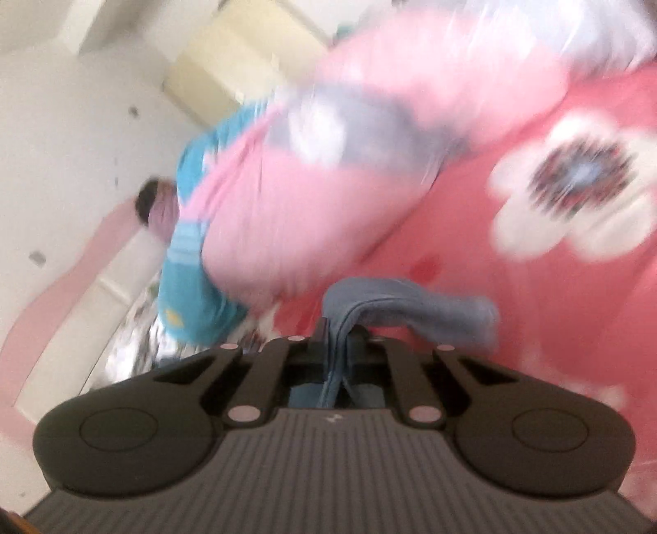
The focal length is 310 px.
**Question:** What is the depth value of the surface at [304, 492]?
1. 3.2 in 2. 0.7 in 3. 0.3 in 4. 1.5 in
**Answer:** 4. 1.5 in

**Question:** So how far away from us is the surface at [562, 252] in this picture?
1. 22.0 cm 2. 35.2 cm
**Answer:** 1. 22.0 cm

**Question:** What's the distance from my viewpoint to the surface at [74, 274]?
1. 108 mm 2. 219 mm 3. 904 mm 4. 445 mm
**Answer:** 3. 904 mm

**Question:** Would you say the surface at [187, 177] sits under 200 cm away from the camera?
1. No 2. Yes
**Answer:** 2. Yes

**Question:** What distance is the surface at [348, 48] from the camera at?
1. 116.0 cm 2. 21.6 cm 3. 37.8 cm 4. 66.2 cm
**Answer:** 3. 37.8 cm

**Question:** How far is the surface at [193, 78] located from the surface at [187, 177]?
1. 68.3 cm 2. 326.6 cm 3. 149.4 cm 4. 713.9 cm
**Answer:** 3. 149.4 cm

